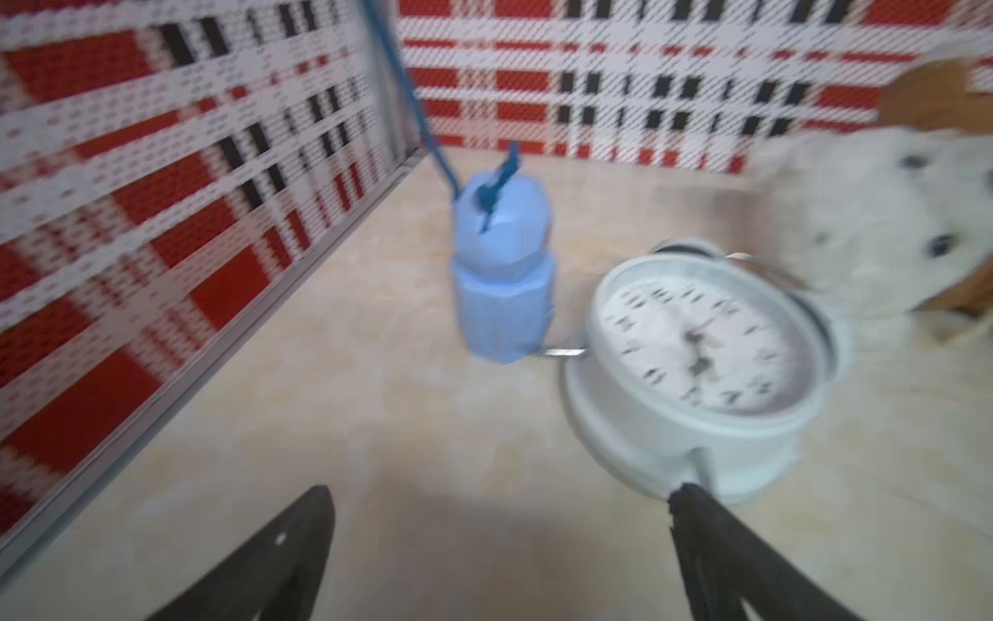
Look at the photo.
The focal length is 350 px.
Prompt: Is the clock at [704, 355] further left than the gripper is? (yes/no)
Response: no

Prompt: Looking at this photo, what's the depth of the clock at [704, 355] in cm?
Response: 15.7 cm

